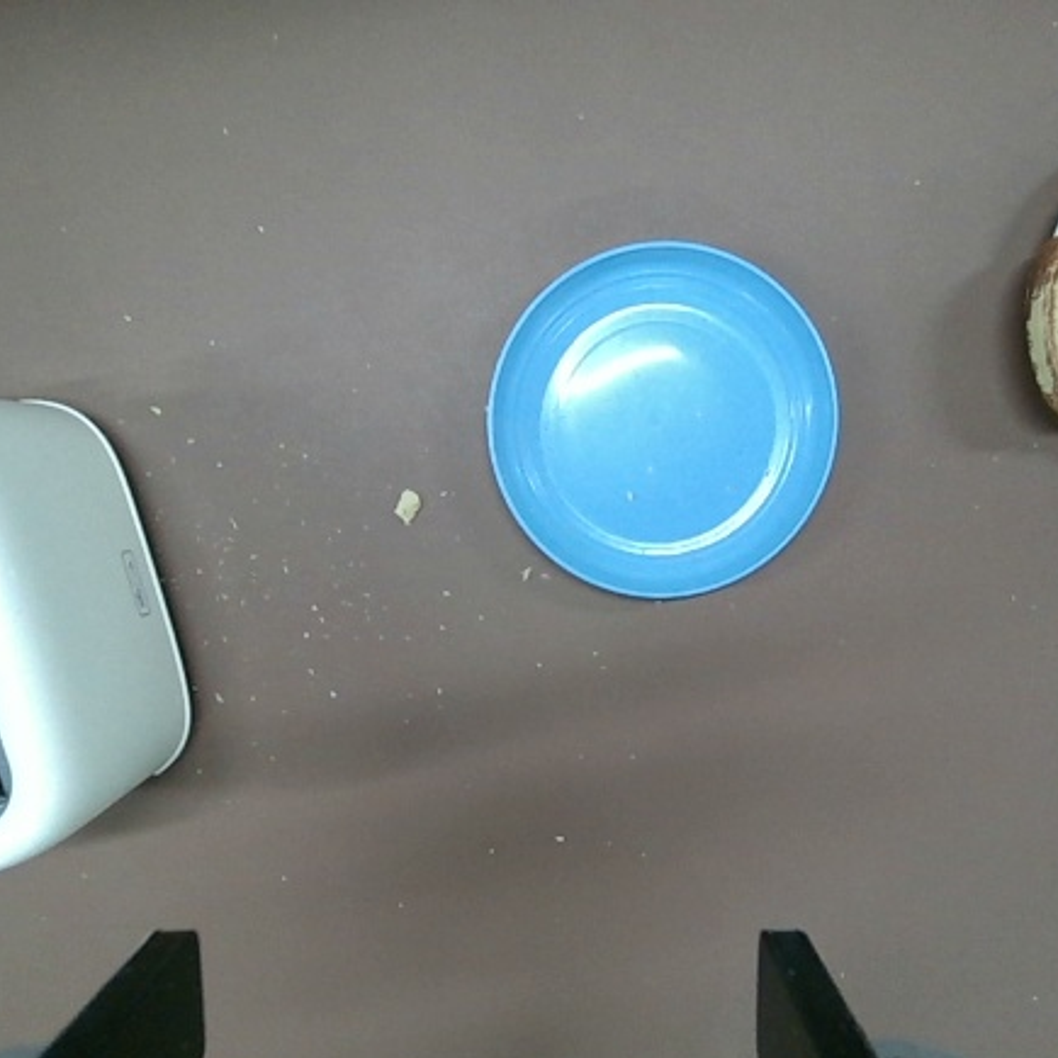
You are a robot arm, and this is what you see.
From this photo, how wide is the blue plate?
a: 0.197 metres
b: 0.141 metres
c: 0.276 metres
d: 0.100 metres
a: 0.197 metres
